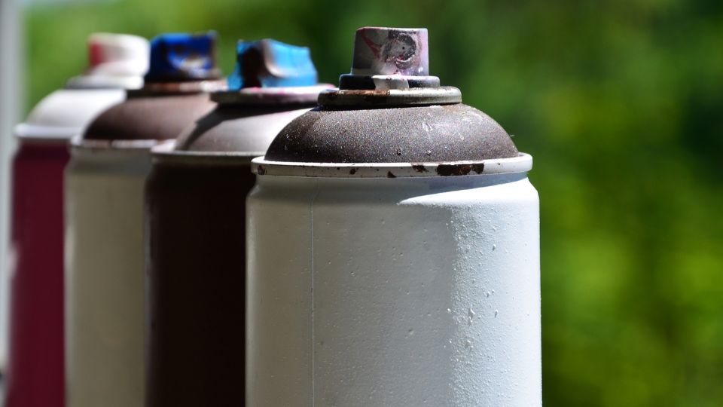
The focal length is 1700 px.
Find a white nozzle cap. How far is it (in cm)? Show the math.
Location: (114, 62)
Opposite edges: (68, 82), (149, 48)
Span in pixels = √((149 − 68)² + (82 − 48)²) = 88 px
True span ≈ 3.0 cm
Depth = focal length × true span ÷ span in pixels = 1700 × 3.0 ÷ 88 = 58.0 cm
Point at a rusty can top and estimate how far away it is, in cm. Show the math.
Location: (392, 122)
Opposite edges: (277, 136), (496, 122)
Span in pixels = √((496 − 277)² + (136 − 122)²) = 219 px
True span ≈ 4.8 cm
Depth = focal length × true span ÷ span in pixels = 1700 × 4.8 ÷ 219 = 37.3 cm
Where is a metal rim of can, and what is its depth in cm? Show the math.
Location: (393, 169)
Opposite edges: (251, 169), (531, 166)
Span in pixels = √((531 − 251)² + (169 − 166)²) = 280 px
True span ≈ 5.9 cm
Depth = focal length × true span ÷ span in pixels = 1700 × 5.9 ÷ 280 = 35.8 cm
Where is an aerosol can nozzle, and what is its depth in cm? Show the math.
Location: (389, 59)
Opposite edges: (341, 75), (428, 56)
Span in pixels = √((428 − 341)² + (75 − 56)²) = 89 px
True span ≈ 2.0 cm
Depth = focal length × true span ÷ span in pixels = 1700 × 2.0 ÷ 89 = 38.2 cm
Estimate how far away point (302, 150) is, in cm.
36.7
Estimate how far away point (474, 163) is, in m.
0.359
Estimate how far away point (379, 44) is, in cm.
38.2
